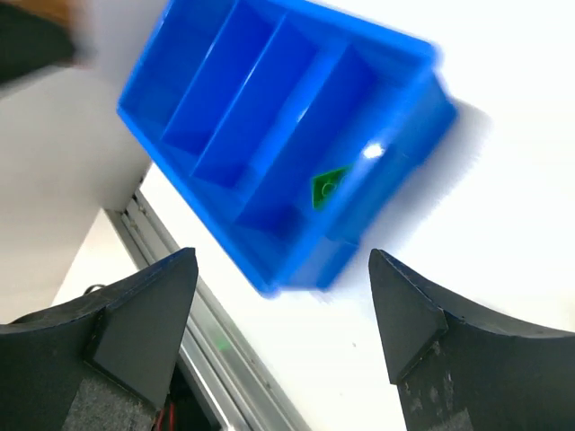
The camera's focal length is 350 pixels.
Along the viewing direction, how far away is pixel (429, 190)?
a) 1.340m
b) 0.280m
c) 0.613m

b)

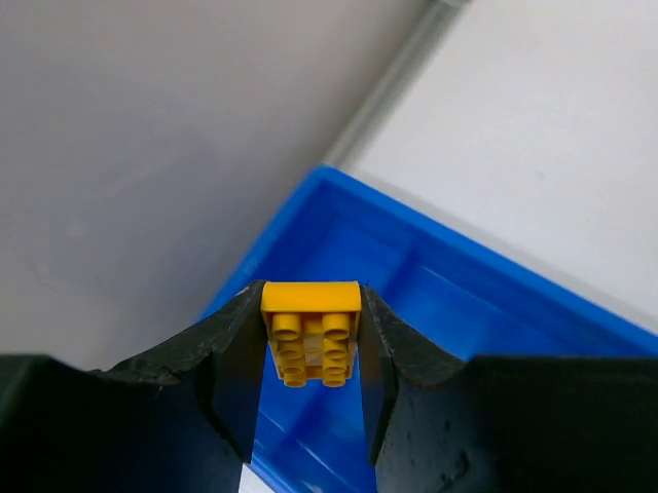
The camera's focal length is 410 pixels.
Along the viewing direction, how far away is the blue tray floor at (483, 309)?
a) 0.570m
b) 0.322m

b)

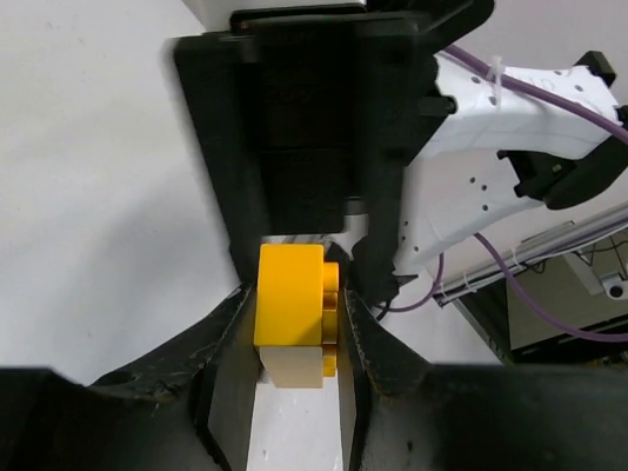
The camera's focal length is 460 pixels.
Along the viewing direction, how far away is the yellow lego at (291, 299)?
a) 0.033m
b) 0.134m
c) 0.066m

b)

